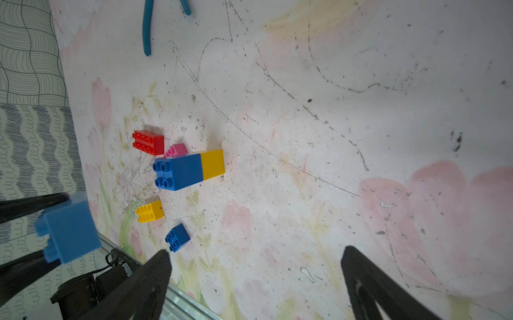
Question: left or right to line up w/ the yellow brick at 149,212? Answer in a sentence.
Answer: That's left.

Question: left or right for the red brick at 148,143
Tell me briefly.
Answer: Should be left.

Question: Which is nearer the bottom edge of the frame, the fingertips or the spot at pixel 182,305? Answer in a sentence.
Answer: The spot at pixel 182,305 is nearer the bottom of the frame than the fingertips.

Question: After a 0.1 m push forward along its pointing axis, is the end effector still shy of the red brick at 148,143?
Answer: yes

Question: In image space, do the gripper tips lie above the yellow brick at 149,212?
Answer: No.

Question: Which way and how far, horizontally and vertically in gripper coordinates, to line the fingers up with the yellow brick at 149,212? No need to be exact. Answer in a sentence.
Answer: It's 0.20 m to the left and 0.15 m down in the gripper's frame.

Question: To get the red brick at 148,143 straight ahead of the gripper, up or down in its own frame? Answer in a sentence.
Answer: In the tool frame, the vertical direction toward the red brick at 148,143 is down.

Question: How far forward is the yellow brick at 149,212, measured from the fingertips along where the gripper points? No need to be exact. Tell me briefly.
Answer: 0.20 m along the approach axis.

